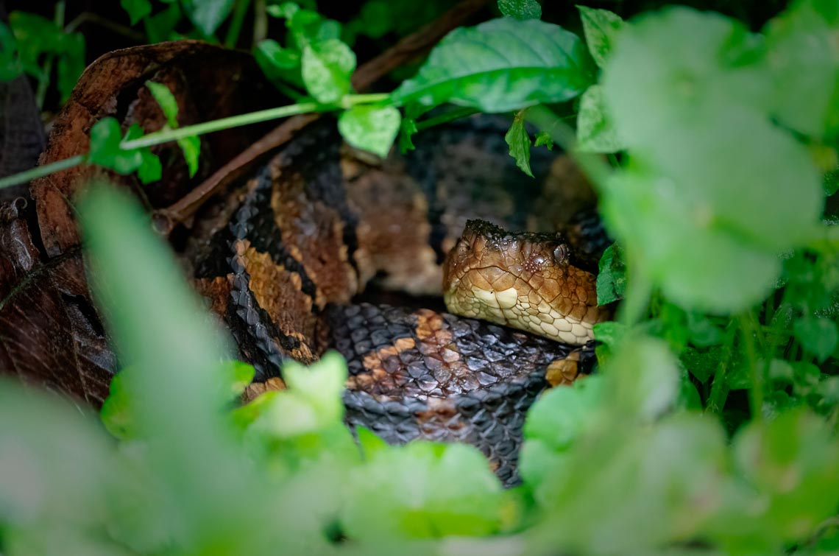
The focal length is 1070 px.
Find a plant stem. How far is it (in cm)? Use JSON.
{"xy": [249, 121], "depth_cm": 35.1}
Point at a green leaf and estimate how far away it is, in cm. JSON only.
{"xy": [675, 169], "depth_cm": 27.3}
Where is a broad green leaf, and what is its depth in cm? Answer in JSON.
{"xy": [501, 68], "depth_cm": 33.6}
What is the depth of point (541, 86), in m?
0.333
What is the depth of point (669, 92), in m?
0.275
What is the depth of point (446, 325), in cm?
46.4
